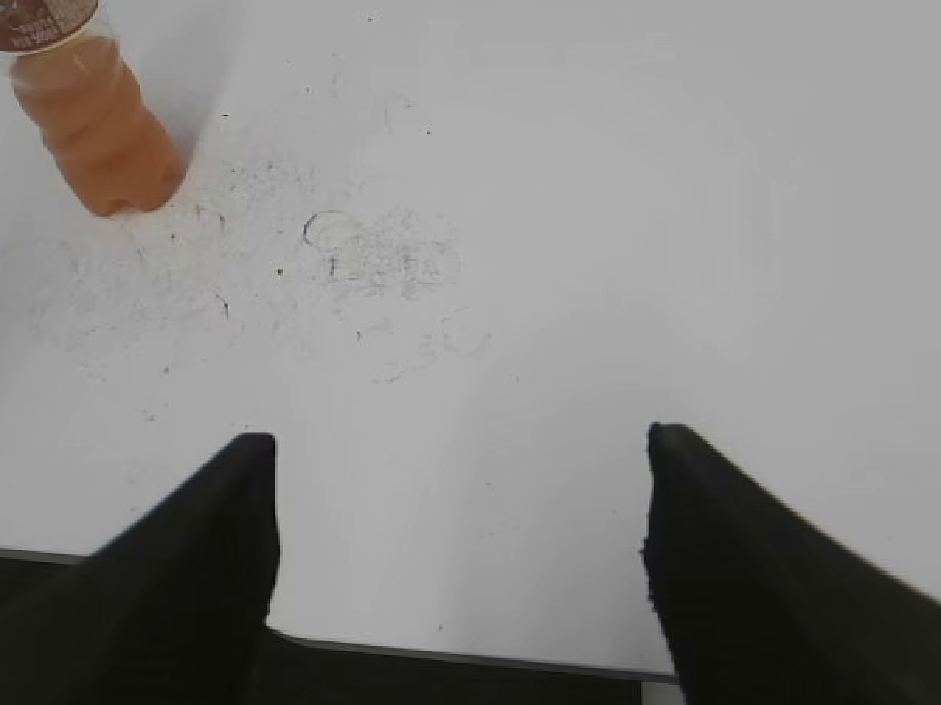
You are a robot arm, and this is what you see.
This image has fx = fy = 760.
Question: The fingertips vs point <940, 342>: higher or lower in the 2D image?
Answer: lower

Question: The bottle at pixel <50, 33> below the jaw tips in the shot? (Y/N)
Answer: N

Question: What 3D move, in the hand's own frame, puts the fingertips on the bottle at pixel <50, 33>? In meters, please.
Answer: left 0.176, then up 0.052, then forward 0.265

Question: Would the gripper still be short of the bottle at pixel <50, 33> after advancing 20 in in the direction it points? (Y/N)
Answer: N

